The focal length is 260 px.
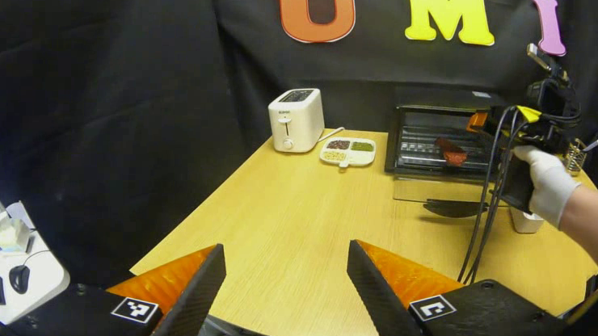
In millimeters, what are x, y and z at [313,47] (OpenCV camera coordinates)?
(54, -484, 823)

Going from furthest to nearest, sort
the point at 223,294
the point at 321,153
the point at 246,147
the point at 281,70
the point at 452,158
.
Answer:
the point at 246,147, the point at 281,70, the point at 321,153, the point at 452,158, the point at 223,294

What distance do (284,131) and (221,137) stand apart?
14.18 inches

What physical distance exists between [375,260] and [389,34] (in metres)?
0.877

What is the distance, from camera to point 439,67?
0.746 metres

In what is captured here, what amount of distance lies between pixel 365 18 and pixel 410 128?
452 mm

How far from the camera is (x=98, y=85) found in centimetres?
53.2

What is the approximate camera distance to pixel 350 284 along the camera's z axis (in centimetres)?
35.9

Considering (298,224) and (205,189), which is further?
(205,189)

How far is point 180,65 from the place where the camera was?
724 millimetres

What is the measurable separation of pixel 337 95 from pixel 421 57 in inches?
13.83

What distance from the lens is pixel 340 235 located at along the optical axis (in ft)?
1.510

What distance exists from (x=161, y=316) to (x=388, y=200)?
0.524 meters

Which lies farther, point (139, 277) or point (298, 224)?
point (298, 224)

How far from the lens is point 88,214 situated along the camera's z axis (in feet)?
2.015

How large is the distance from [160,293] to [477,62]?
3.392 feet

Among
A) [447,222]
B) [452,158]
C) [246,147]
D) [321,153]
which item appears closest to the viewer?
[447,222]

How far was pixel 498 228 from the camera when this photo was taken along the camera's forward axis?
398 mm

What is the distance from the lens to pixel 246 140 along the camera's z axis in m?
1.080

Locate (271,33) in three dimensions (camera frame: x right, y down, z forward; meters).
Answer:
(-0.097, -0.543, 0.802)

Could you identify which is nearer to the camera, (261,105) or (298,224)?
(298,224)

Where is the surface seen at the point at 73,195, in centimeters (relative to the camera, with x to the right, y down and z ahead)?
(-68.2, 12.4, 55.9)

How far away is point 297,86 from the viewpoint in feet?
2.999
